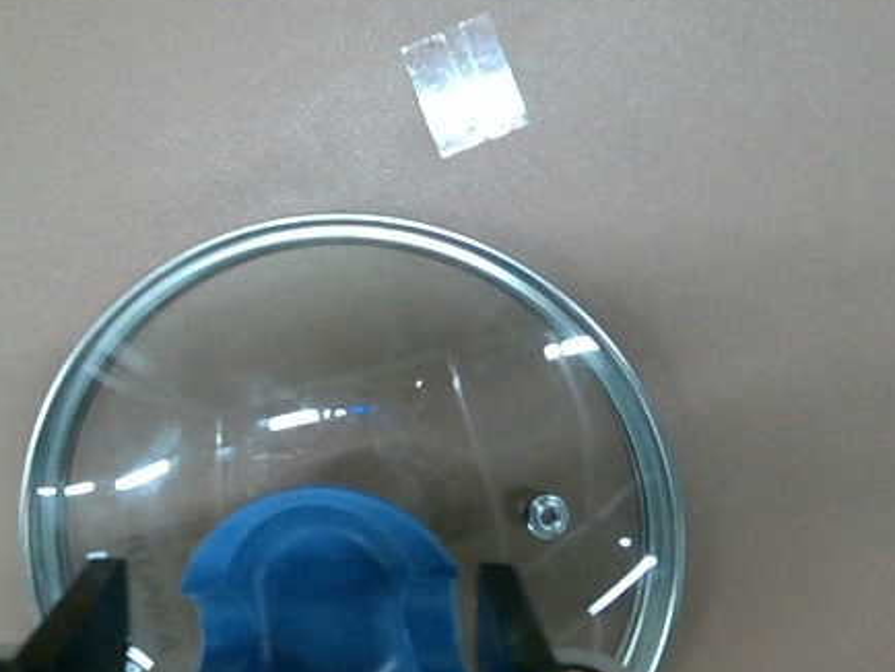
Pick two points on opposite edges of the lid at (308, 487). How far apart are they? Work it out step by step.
Actual size ≈ 16.9 cm
Edges: (28, 551), (650, 411)
Size in pixels = √((650 - 28)² + (551 - 411)²) = 638 px
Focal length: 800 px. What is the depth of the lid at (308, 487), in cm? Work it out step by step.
Depth = focal length × actual size / size in pixels = 800 × 16.9 / 638 = 21.2 cm
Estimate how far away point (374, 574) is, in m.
0.17
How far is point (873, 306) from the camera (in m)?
0.20
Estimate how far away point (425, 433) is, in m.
0.21
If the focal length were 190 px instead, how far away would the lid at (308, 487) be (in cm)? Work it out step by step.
Depth = focal length × actual size / size in pixels = 190 × 16.9 / 638 = 5.0 cm
